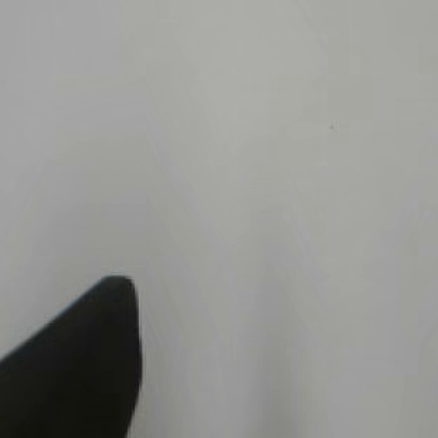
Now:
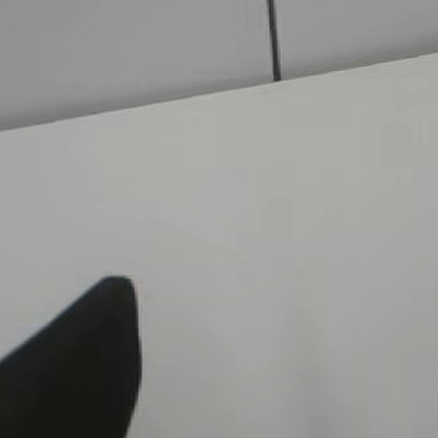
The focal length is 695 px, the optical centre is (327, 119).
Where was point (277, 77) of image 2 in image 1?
out of view
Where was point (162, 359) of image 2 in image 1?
[235, 24]
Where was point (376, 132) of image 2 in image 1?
out of view
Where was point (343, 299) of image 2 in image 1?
[362, 19]
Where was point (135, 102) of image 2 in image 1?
out of view
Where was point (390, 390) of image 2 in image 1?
[380, 72]
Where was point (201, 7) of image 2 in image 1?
out of view
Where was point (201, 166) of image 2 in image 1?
out of view
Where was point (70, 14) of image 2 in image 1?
out of view
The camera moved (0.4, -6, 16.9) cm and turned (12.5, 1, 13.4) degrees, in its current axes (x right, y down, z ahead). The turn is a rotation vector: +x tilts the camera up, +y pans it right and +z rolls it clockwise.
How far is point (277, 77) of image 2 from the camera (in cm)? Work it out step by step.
Match in image 1: out of view, so can't triangulate
Estimated depth ~ 57.8 cm
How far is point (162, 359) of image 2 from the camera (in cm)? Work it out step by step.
Match in image 1: (235, 24)
Lens distortion: small
Without the rotation = (235, 24) rotated by (-12.5, -1, -13.4) degrees = (221, 200)
Shift in y = 200 - 359 = -159 px
Pixels from centre = 200 - 119 = 81 px
Depth = (focal length * move down - pixels from centre * move ahead) / shift = (695 * (-6) - 81 * 16.9) / (-159) = (-4170 - 1368.9) / (-159) = -5538.9 / (-159) = 34.8 cm
